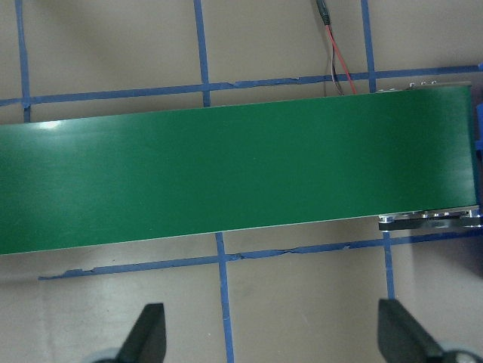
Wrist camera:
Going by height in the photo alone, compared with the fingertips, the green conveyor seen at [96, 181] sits higher.
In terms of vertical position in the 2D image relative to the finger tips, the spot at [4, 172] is further up.
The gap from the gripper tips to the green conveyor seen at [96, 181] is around 0.317 metres.
